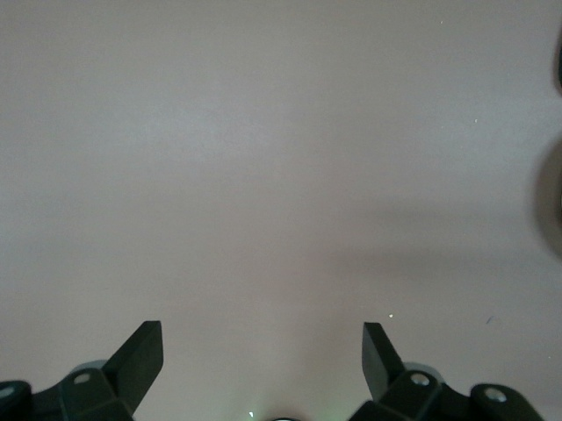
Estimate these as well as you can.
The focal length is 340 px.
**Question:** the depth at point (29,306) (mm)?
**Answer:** 724

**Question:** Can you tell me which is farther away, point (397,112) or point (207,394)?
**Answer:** point (207,394)

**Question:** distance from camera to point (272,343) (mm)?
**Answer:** 696

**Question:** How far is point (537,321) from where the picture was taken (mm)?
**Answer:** 651

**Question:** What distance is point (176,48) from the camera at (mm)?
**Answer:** 624

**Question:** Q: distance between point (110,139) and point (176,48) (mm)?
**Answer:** 215

